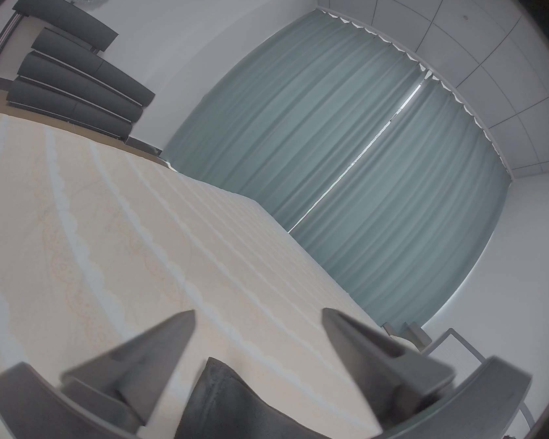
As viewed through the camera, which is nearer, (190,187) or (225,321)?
(225,321)

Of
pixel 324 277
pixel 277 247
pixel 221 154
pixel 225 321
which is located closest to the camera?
pixel 225 321

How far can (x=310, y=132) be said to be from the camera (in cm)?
141.7

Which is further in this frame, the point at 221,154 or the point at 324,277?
the point at 221,154

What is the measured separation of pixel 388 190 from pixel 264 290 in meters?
1.482

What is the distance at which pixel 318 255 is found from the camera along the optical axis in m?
1.416

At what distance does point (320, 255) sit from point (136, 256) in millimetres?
1416

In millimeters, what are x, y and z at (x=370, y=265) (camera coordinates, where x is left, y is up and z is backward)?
(-844, -389, -1350)

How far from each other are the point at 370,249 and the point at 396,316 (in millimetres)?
790

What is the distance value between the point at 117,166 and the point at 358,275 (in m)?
1.633

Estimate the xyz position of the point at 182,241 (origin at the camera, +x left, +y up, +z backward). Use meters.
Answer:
(0.122, -0.029, -0.205)

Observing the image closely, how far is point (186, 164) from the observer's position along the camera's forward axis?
1618mm

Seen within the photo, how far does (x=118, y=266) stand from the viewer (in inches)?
4.09

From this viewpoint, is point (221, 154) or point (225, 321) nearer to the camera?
point (225, 321)

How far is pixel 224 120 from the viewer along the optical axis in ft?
5.050

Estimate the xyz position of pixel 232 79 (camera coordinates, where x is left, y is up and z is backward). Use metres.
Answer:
(0.421, 1.522, -1.499)

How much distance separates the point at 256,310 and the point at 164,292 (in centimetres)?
12.5

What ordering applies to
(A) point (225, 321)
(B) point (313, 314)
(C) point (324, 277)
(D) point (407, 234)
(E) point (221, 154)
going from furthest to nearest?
(E) point (221, 154) → (D) point (407, 234) → (C) point (324, 277) → (B) point (313, 314) → (A) point (225, 321)

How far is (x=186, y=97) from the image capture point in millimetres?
1380

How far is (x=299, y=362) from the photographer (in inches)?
6.88

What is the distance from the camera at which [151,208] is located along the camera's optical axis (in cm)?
20.3

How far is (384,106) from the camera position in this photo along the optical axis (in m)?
1.265

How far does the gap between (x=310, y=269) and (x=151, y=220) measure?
2.102 feet
